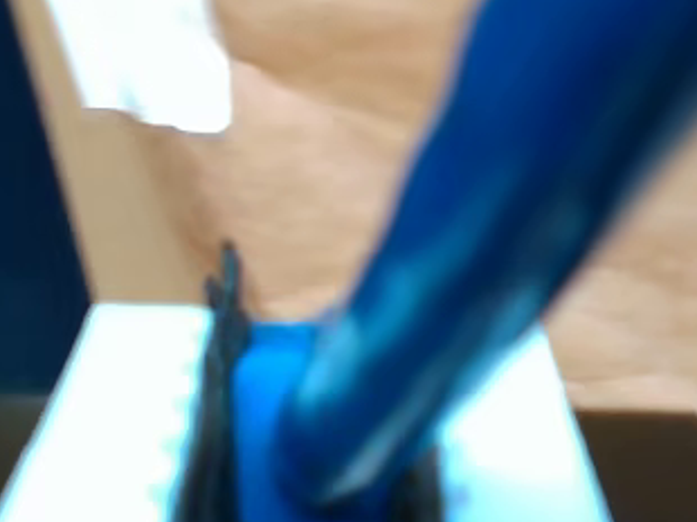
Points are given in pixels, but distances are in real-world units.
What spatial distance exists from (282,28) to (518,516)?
28.5cm

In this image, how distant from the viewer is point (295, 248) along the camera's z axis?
1.307 feet

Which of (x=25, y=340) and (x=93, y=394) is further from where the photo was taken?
(x=25, y=340)

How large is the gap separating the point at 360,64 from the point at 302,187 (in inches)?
1.79

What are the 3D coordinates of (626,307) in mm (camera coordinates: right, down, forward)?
(78, 13, 387)

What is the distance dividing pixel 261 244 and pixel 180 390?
0.306 m

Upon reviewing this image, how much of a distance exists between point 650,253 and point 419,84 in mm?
79

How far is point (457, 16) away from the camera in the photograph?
1.111 feet

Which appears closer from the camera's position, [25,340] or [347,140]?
[347,140]

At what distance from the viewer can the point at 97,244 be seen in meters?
0.435

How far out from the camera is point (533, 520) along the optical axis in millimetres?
82

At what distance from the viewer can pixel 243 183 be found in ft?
1.285

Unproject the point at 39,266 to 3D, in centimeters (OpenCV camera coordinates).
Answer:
(-11.5, 0.2, 51.2)

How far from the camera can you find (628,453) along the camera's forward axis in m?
0.091

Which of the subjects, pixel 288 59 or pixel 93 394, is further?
pixel 288 59

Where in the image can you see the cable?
(601,91)

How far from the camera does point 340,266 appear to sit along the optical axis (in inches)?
15.69

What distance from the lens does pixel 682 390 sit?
399 mm
